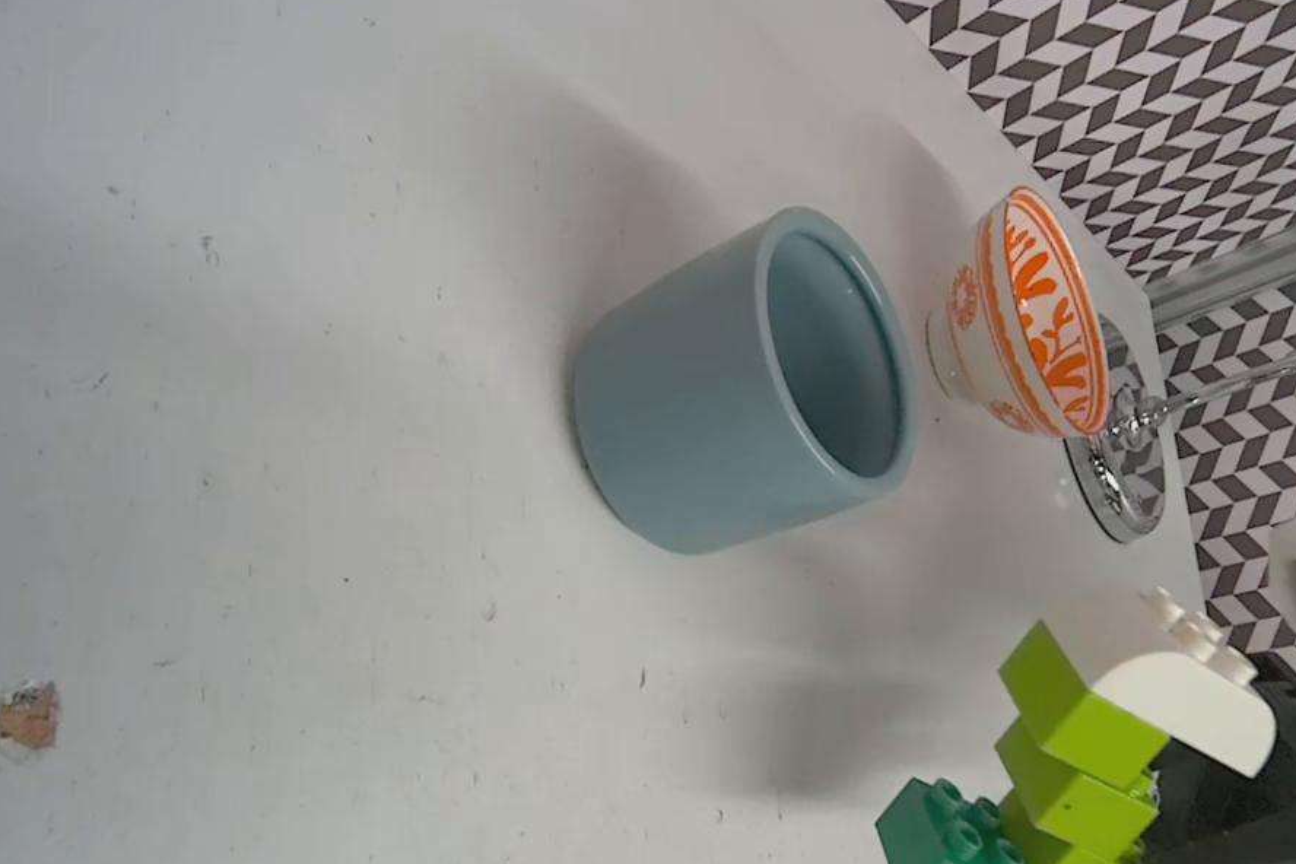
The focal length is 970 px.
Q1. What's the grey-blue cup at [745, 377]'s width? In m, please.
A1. 0.101

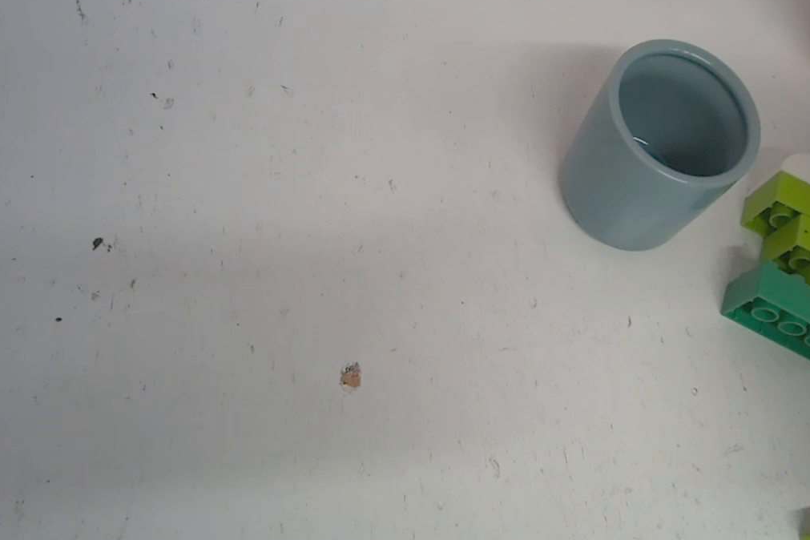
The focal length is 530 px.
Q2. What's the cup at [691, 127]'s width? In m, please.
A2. 0.069

